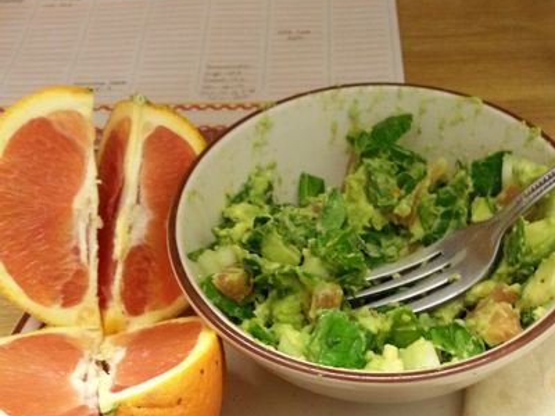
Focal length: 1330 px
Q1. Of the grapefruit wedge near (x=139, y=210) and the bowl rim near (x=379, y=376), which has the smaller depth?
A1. The bowl rim

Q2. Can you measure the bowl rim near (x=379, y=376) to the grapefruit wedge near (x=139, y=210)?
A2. 0.120 m

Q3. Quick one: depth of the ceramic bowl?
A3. 0.511 m

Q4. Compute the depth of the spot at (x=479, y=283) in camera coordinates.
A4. 0.466 m

